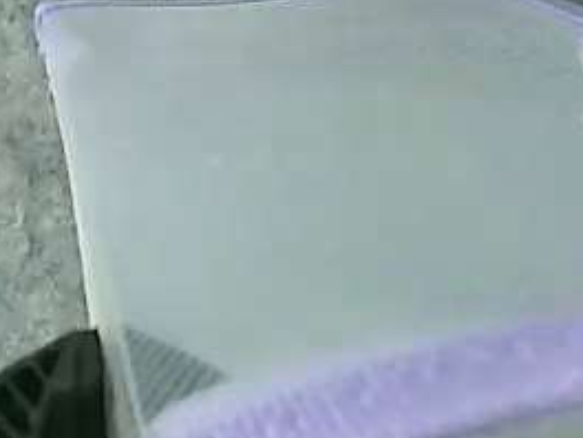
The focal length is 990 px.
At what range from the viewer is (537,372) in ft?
0.321

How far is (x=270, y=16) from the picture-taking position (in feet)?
0.867

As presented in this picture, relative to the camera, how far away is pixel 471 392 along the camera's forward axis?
0.321 feet

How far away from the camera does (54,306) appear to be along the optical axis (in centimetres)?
27.4

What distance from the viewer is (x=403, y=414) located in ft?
0.322

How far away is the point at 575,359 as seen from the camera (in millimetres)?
99
